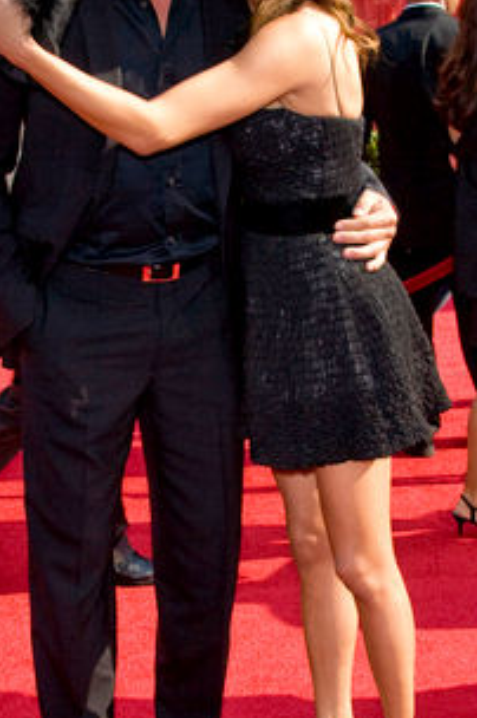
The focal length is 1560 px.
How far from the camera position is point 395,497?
5950 millimetres

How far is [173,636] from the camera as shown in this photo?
3586mm

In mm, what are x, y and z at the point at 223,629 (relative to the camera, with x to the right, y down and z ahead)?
(-35, 623, 3589)

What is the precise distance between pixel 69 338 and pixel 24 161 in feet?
1.25

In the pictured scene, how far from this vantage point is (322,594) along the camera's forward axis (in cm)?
359

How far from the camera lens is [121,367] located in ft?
10.8

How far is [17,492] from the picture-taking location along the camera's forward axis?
6.24 m

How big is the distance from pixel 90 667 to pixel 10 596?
175 cm

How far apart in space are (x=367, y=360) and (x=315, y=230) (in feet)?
0.98

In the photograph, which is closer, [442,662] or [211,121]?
[211,121]

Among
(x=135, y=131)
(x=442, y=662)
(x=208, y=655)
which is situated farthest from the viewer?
(x=442, y=662)

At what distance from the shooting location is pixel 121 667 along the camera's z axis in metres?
4.53

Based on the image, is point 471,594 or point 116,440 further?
point 471,594

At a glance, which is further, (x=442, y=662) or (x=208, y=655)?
(x=442, y=662)

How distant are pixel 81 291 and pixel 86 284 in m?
0.02

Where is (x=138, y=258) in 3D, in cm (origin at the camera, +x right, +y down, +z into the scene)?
(-21, -21, 326)

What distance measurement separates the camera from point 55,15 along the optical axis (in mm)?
3097

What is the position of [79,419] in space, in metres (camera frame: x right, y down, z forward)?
(-0.34, 0.13, 3.29)

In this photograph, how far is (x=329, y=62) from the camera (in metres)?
3.22

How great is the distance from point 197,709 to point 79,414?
0.85m

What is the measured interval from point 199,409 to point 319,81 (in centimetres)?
75

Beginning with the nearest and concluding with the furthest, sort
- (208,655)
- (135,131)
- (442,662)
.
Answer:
(135,131), (208,655), (442,662)

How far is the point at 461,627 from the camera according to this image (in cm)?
471
